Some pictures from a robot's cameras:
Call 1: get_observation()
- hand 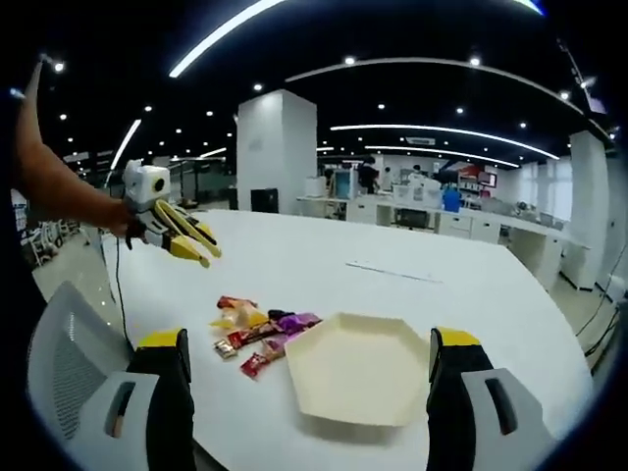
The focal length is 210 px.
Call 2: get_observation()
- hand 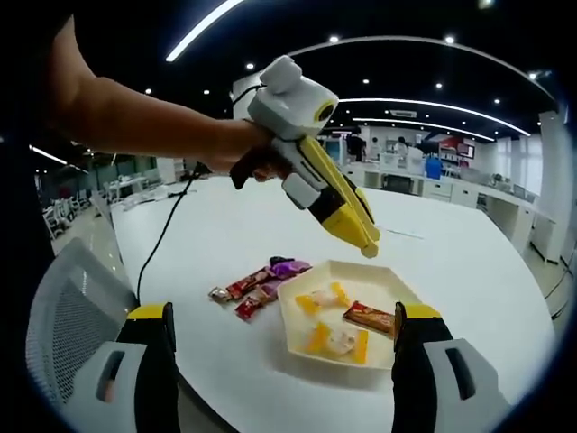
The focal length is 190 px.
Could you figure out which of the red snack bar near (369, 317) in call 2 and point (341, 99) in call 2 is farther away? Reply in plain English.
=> Of the red snack bar near (369, 317) in call 2 and point (341, 99) in call 2, the camera is farther from point (341, 99) in call 2.
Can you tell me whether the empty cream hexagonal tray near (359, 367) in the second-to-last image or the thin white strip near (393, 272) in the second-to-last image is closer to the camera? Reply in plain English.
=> When the empty cream hexagonal tray near (359, 367) in the second-to-last image and the thin white strip near (393, 272) in the second-to-last image are compared by distance to the camera, the closer is the empty cream hexagonal tray.
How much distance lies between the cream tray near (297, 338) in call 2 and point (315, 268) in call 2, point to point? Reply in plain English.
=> In the real scene, the cream tray near (297, 338) in call 2 and point (315, 268) in call 2 are separated by 5.3 inches, point to point.
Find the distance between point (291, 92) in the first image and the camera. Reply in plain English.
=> The z-distance from the camera to point (291, 92) in the first image is 111.2 inches.
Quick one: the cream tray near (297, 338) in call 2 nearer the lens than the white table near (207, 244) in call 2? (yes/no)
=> Yes
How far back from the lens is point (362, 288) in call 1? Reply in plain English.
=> The photo places point (362, 288) in call 1 at a depth of 18.9 inches.
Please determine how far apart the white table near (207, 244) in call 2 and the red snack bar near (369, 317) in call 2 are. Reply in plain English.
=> The actual distance between the white table near (207, 244) in call 2 and the red snack bar near (369, 317) in call 2 is close to 16.6 inches.
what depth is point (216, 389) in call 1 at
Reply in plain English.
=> Point (216, 389) in call 1 sits 7.9 inches from the camera.
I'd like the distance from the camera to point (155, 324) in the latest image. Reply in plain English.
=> The camera is separated from point (155, 324) in the latest image by 2.6 inches.
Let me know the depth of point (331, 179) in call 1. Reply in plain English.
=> By my estimate, point (331, 179) in call 1 is 108.3 inches from the camera.
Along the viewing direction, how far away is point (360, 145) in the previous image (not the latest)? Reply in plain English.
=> The range from the camera to point (360, 145) in the previous image (not the latest) is 226.4 inches.
